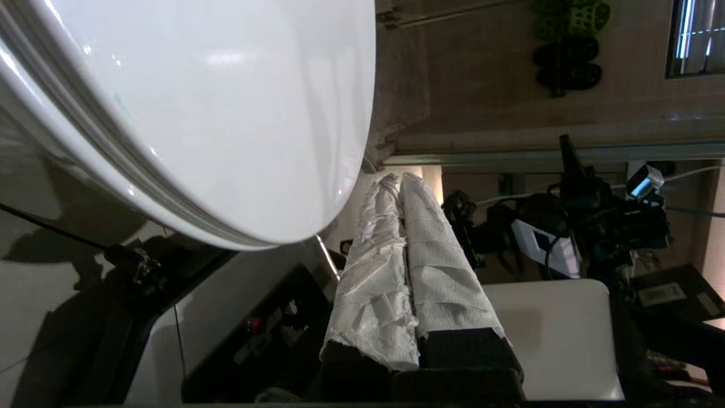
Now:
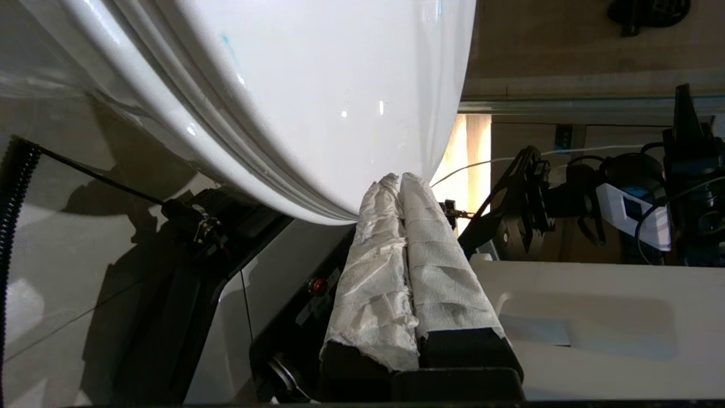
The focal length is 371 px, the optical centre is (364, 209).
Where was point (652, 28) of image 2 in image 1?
[574, 90]
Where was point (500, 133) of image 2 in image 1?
[451, 183]
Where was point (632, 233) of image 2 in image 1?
[543, 262]
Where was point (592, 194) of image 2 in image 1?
[509, 229]
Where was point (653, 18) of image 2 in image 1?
[574, 82]
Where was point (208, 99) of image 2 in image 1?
[102, 140]
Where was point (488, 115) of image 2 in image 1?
[439, 167]
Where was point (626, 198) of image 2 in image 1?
[536, 232]
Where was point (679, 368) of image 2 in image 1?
[538, 365]
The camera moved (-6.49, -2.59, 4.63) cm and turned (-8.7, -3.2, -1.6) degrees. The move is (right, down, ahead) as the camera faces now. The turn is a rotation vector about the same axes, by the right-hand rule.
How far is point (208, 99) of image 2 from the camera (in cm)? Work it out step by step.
In image 1: (102, 140)
Lens distortion: small
Corrected for the turn = (102, 140) rotated by (8.7, 3.2, 1.6) degrees = (125, 76)
Parallax in x = 125 - 208 = -83 px
Pixels from centre = 125 - 364 = -239 px
Depth = (focal length × move right - pixels from centre × move ahead) / parallax = (371 × (-6.49) - (-239) × 4.63) / (-83) = (-2407.79 - (-1106.57)) / (-83) = -1301.22 / (-83) = 15.7 cm
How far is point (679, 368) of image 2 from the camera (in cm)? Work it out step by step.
In image 1: (538, 365)
Lens distortion: small
Corrected for the turn = (538, 365) rotated by (8.7, 3.2, 1.6) degrees = (551, 310)
Parallax in x = 551 - 679 = -128 px
Pixels from centre = 551 - 364 = 187 px
Depth = (focal length × move right - pixels from centre × move ahead) / parallax = (371 × (-6.49) - 187 × 4.63) / (-128) = (-2407.79 - 865.81) / (-128) = -3273.6 / (-128) = 25.6 cm
